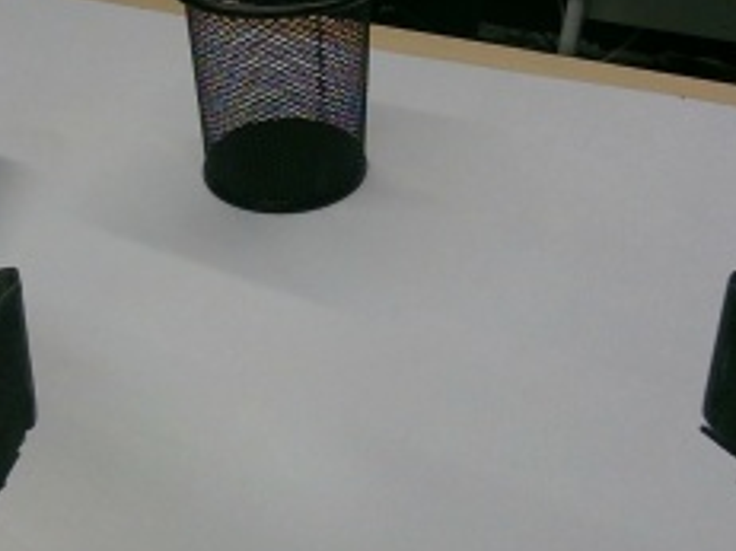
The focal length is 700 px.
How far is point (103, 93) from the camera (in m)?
0.433
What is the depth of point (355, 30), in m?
0.286
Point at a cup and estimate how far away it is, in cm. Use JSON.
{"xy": [297, 39], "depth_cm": 27.3}
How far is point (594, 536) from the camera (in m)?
0.195
